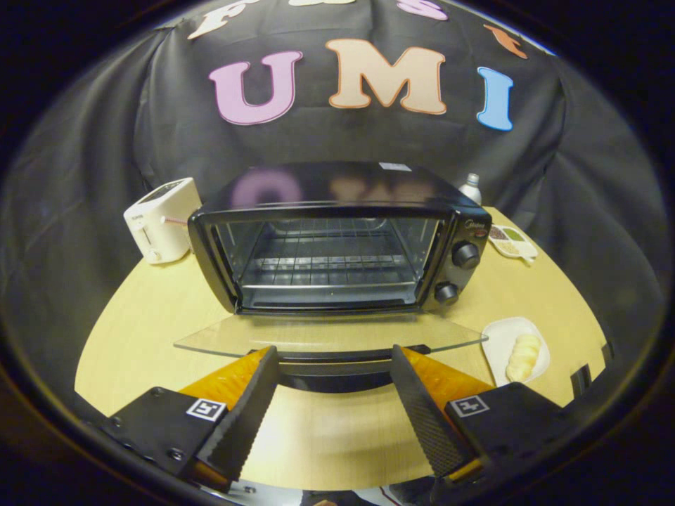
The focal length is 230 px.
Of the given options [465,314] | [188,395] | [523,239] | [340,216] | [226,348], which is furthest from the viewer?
[523,239]

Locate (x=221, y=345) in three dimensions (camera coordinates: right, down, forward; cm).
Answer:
(-16.3, 14.7, 27.0)

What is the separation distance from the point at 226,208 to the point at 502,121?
33.50 inches

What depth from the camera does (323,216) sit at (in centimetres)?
20.9

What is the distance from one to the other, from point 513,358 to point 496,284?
0.588ft

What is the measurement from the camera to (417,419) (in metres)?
0.074

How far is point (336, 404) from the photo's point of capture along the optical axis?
20.9 centimetres

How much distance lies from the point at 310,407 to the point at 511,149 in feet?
3.177

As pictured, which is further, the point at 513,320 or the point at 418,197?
the point at 513,320

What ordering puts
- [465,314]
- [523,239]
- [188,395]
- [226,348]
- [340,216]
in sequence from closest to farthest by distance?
[188,395]
[340,216]
[226,348]
[465,314]
[523,239]

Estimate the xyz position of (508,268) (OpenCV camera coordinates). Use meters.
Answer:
(0.374, 0.035, 0.405)

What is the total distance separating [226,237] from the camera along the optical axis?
0.806 feet

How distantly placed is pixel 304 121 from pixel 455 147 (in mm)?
460

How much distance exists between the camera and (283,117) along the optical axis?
51.9 centimetres

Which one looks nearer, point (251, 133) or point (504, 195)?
point (251, 133)

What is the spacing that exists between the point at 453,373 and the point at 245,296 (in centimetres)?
27.4

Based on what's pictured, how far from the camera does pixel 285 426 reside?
0.181 m

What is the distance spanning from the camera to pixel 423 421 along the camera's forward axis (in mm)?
67

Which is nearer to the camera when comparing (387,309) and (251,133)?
(387,309)

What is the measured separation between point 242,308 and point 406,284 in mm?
230

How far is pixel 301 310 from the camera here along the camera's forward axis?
0.293 metres

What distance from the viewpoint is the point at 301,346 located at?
27.6 cm

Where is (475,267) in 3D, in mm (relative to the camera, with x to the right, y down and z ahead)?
(166, 18, 242)
